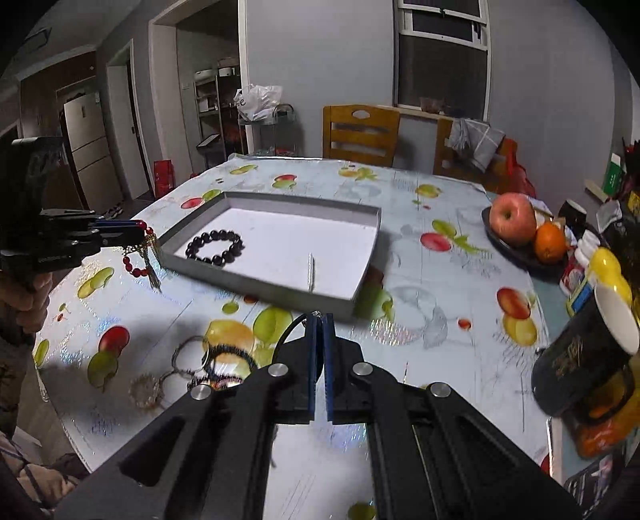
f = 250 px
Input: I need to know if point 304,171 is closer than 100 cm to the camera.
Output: yep
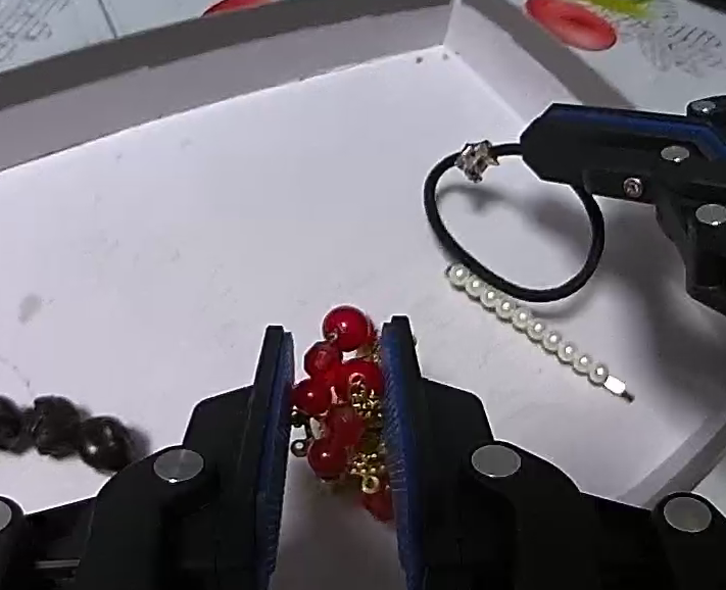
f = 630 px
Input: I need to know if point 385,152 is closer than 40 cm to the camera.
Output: yep
